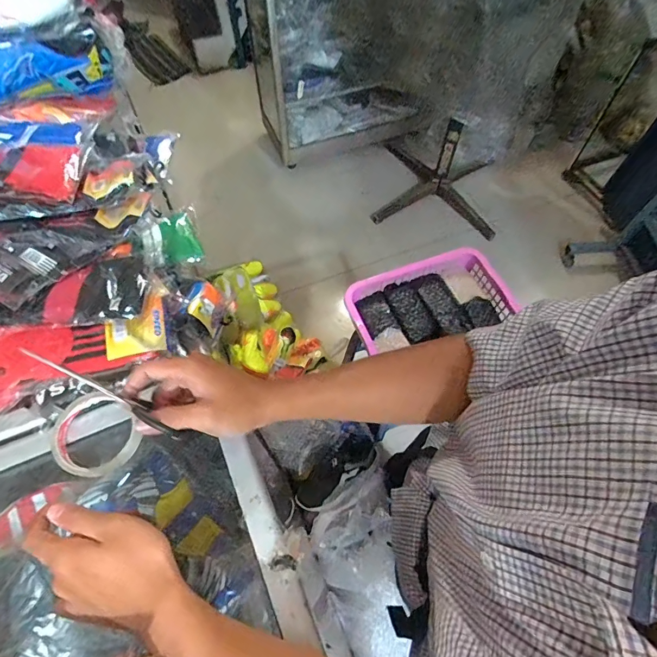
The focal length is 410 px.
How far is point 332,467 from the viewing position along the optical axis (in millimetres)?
1119

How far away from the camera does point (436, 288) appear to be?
3.688 feet

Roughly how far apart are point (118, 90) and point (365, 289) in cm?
68.2

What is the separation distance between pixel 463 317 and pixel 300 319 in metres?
1.06

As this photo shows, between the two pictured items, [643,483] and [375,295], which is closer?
[643,483]

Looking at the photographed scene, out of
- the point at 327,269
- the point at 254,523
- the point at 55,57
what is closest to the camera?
the point at 254,523

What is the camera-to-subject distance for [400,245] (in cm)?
194.1

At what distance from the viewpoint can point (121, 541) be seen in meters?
0.34

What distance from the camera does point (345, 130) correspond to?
218.0 centimetres

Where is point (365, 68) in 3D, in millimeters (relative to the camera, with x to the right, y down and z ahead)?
(177, -1254, 1965)

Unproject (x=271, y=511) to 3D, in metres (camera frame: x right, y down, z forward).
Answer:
(-0.058, 0.187, 0.417)

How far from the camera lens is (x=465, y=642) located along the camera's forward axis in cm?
27.7

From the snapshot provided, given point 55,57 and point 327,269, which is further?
point 327,269

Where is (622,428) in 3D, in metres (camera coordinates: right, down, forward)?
(0.166, 0.056, 0.231)

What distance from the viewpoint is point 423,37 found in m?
1.66

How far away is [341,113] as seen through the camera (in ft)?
6.95

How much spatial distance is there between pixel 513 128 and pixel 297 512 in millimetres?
2002

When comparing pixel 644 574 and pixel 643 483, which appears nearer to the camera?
pixel 644 574

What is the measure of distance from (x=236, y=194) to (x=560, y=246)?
1653mm

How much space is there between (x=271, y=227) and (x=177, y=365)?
204.4 cm

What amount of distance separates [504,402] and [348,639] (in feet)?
2.86

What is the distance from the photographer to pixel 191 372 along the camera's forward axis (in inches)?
15.35

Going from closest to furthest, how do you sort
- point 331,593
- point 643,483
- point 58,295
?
point 643,483 → point 58,295 → point 331,593
